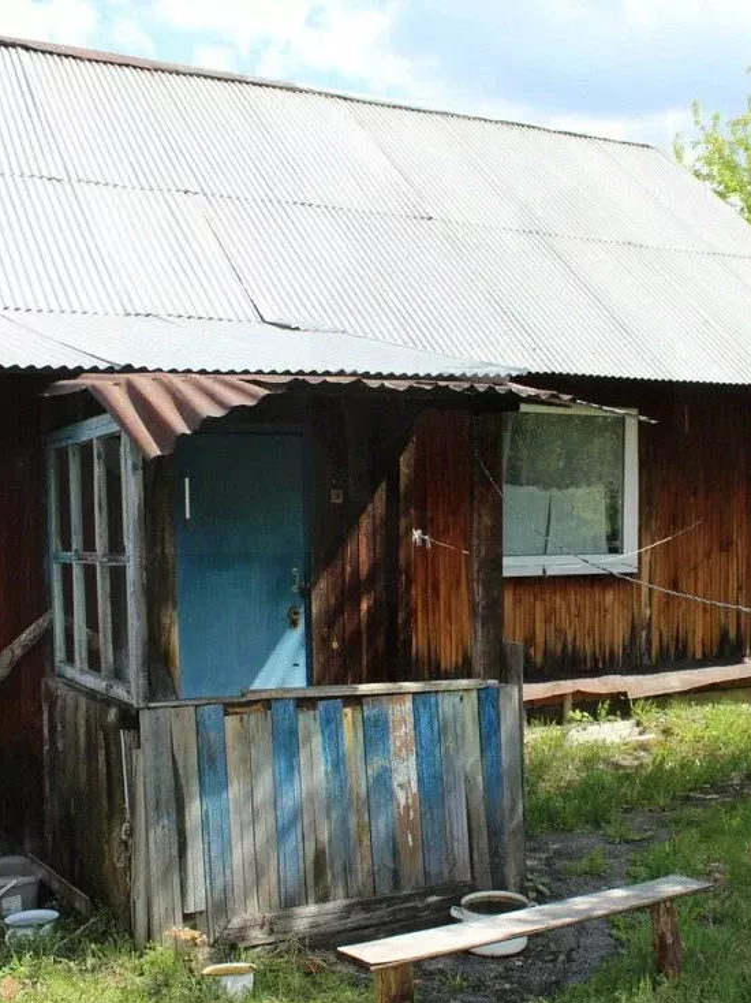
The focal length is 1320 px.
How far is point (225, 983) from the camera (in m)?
5.082
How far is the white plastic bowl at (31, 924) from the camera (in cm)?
576.6
